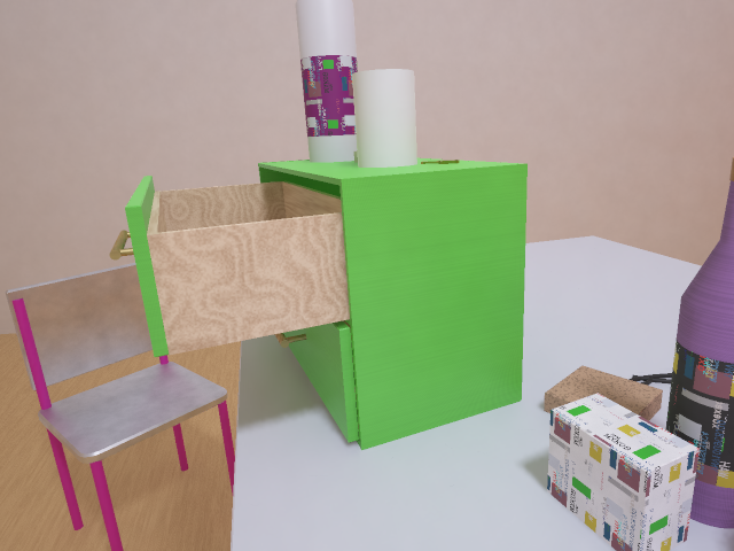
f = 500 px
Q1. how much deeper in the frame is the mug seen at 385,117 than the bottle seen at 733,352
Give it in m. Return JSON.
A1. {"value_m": 0.224}

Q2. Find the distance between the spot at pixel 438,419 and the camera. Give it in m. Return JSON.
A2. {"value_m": 0.573}

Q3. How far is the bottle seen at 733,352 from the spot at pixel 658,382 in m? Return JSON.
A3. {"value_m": 0.299}

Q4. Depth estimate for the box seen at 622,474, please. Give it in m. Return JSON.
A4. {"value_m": 0.369}

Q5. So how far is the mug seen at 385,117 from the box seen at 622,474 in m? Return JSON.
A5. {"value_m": 0.437}

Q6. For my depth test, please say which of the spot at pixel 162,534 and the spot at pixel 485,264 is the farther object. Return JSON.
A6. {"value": "spot at pixel 162,534"}

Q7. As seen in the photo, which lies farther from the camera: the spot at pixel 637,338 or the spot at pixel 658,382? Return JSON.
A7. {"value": "spot at pixel 637,338"}

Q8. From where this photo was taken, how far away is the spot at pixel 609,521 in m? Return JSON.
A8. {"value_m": 0.389}

